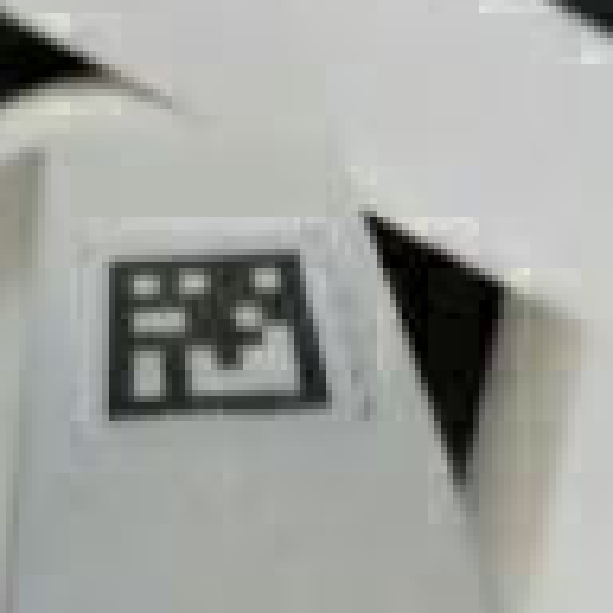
<question>how much farther is point (469, 475) compared to point (565, 367)
[centimeters]</question>
<answer>2.4 cm</answer>
<question>how much farther is point (462, 290) compared to point (443, 105)
[centimeters]</question>
<answer>3.4 cm</answer>
<question>point (28, 220) further than 6 cm from cam
Return a boolean.</question>
<answer>True</answer>
